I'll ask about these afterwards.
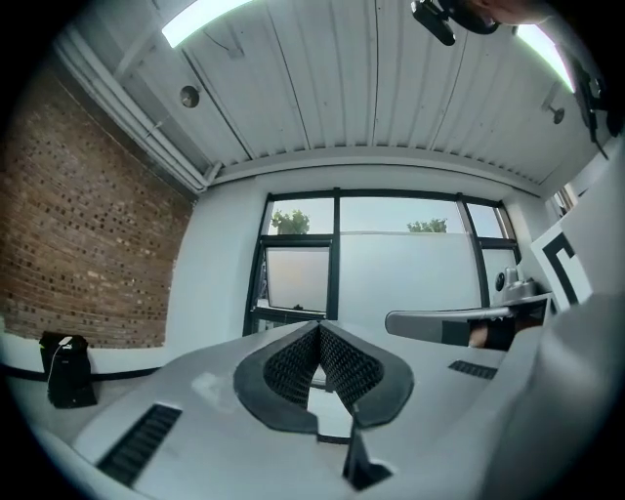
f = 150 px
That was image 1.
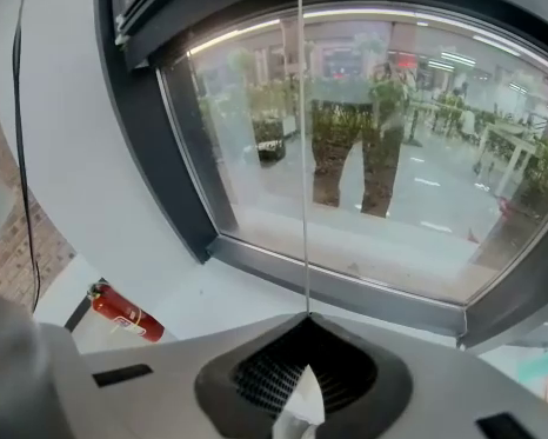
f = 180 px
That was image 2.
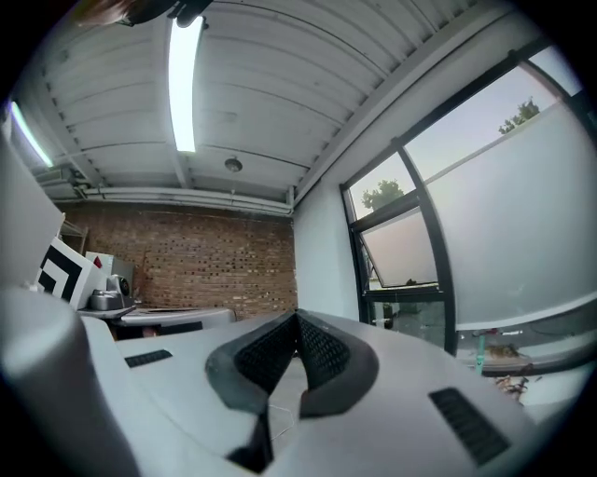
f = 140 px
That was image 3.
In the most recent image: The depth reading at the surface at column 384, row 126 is three feet.
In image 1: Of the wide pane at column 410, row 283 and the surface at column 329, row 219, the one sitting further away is the surface at column 329, row 219.
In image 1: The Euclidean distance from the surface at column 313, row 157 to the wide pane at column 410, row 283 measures five feet.
